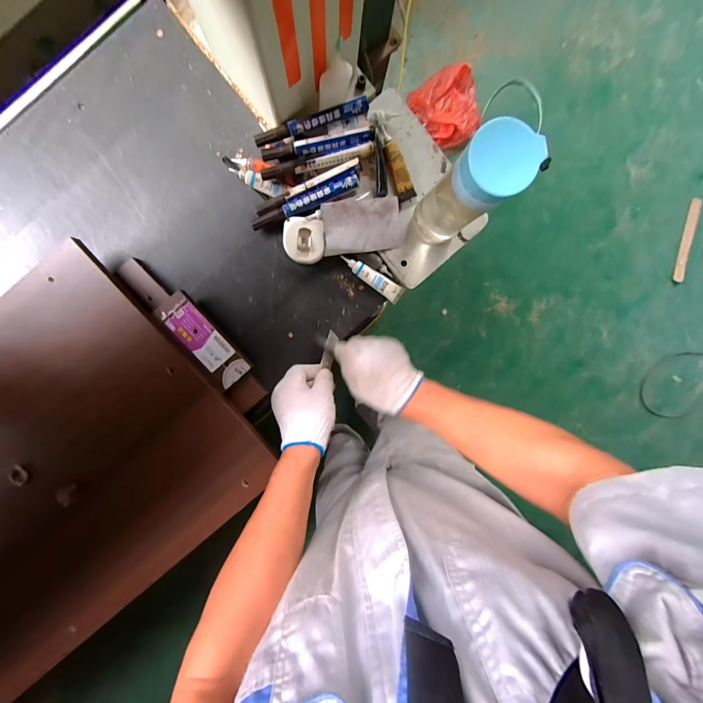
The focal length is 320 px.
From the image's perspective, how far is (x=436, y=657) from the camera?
0.186m

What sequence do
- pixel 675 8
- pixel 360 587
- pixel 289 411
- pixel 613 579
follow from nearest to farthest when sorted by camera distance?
pixel 613 579 → pixel 360 587 → pixel 289 411 → pixel 675 8

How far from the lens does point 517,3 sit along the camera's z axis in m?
1.203

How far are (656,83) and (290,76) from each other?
5.307ft

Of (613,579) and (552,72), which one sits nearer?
(613,579)

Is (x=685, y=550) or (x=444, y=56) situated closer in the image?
(x=685, y=550)

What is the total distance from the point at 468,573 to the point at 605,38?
1.861 metres

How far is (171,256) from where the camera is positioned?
1.602 ft

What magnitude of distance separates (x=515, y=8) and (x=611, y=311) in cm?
122.6

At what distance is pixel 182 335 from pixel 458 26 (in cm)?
157.5

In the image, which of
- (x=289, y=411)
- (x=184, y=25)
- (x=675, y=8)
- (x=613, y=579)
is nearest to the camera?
(x=613, y=579)

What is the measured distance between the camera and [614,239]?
1.268 metres

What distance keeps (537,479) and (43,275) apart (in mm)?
669

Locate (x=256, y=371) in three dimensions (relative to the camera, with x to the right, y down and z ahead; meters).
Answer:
(-0.154, 0.032, 0.520)

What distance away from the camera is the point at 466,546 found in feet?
0.927

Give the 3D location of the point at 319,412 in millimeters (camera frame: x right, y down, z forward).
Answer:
(-41, 79, 414)

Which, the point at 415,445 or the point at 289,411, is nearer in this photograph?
the point at 289,411

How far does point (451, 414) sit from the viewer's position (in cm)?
41.6

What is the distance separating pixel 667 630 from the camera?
164 mm

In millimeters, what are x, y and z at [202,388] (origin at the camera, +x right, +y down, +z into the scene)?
(-216, 54, 463)

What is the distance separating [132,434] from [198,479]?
11.3 centimetres

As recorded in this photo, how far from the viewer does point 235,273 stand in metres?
0.494

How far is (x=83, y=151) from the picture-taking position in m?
0.466
